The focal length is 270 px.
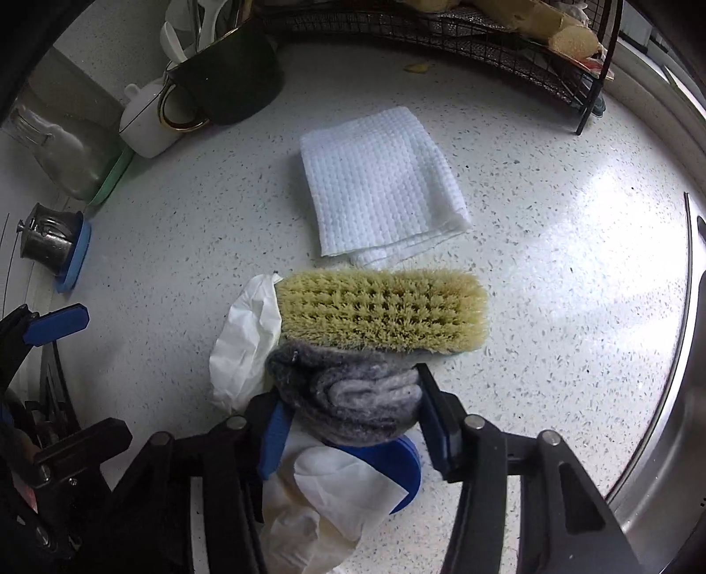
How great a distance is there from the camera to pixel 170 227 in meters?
0.188

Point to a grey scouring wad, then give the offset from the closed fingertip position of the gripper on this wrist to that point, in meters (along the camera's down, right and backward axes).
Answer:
[353, 398], offset (-0.003, -0.002, 0.043)

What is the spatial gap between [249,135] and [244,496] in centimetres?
24.5

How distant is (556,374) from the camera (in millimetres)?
105

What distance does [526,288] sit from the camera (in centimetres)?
11.8

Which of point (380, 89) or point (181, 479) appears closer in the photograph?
point (181, 479)

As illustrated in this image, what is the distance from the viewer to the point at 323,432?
0.284ft

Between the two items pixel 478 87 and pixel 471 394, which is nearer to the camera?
pixel 471 394

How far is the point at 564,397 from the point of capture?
0.101 m

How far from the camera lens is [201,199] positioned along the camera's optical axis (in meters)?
0.184

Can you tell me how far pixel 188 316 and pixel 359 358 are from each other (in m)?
0.142

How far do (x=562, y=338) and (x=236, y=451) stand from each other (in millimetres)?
151

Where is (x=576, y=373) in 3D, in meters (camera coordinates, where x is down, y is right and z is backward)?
(0.039, 0.117, -0.102)

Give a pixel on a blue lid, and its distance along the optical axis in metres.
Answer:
(388,468), 0.098 metres

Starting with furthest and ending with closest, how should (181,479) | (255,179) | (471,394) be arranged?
(255,179) > (471,394) > (181,479)

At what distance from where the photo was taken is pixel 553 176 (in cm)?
12.3

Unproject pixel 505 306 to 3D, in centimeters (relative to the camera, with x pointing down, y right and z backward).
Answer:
(0.4, 7.4, -11.8)

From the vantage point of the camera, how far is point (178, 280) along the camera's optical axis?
0.571 ft

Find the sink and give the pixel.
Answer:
[671,464]

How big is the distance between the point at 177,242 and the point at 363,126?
0.556 feet

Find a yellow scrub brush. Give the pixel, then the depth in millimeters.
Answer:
(380, 309), 107 millimeters

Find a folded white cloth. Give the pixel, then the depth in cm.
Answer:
(380,186), 13.7 cm
